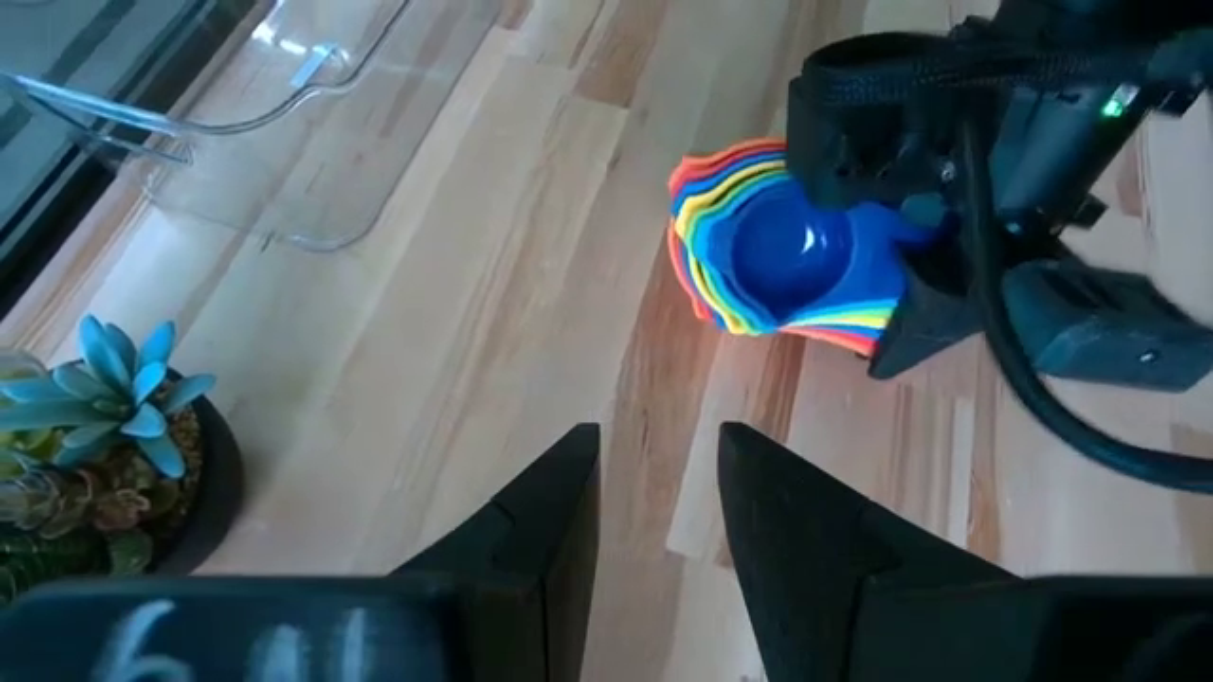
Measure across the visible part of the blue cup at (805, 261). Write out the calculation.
True size ≈ 8.3 cm
Endpoints: (715, 216), (893, 305)
Apparent size = √((893 - 715)² + (305 - 216)²) = 199 px
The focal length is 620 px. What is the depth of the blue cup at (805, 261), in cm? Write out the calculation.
Depth = focal length · true size / apparent size = 620 · 8.3 / 199 = 25.9 cm
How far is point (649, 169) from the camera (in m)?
0.367
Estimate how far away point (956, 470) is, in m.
0.294
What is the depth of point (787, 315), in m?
0.256
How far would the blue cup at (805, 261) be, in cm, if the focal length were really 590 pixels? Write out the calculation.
Depth = focal length · true size / apparent size = 590 · 8.3 / 199 = 24.6 cm
